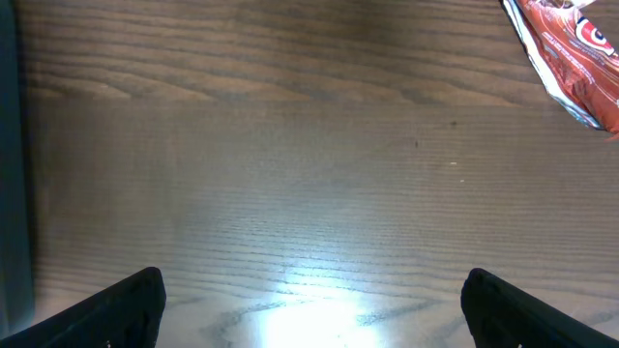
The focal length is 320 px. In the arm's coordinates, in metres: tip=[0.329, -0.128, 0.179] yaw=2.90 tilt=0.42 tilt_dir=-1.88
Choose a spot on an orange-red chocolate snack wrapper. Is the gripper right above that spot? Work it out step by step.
Orange-red chocolate snack wrapper: at (571, 51)
Going straight down, the gripper lands at: (304, 205)
Offset right in the image: about 0.231 m
Offset up in the image: about 0.137 m
Image right, in the arm's axes = (cos(yaw), sin(yaw)) = (cos(2.90), sin(2.90)) = (-0.971, 0.239)
Image up, in the arm's axes = (-sin(yaw), cos(yaw)) = (-0.239, -0.971)
Move = offset right * image right + offset up * image up = 0.231 * (-0.971, 0.239) + 0.137 * (-0.239, -0.971) = (-0.257, -0.078) m
New position = tip + move = (0.329, -0.128) + (-0.257, -0.078) = (0.072, -0.206) m
Length of the move = sqrt((-0.257)^2 + (-0.078)^2) = 0.269 m
Lined up (within 0.02 m)? 0.269 >= 0.02, so no
